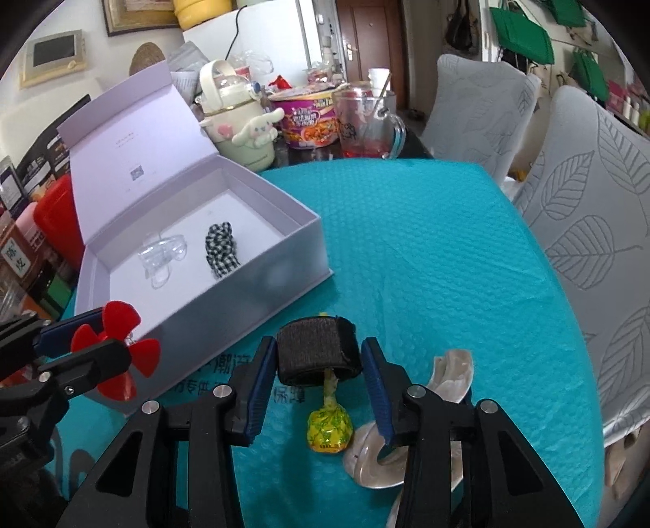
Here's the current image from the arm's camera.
From the noodle cup near column 310, row 117, how far is the black strap roll near column 319, row 351? Answer: 15.1 inches
From the yellow-wrapped lollipop near column 328, row 432, how far is the surface at column 481, row 395? Answer: 3.9 inches
From the surface at column 354, row 292, how far is the surface at column 513, row 373? Answer: 5.3 inches
From the surface at column 164, row 350, how far is the surface at column 381, row 229? Answer: 7.9 inches
From the surface at column 456, row 320, how far is the surface at column 489, row 110? Answer: 22.7 inches
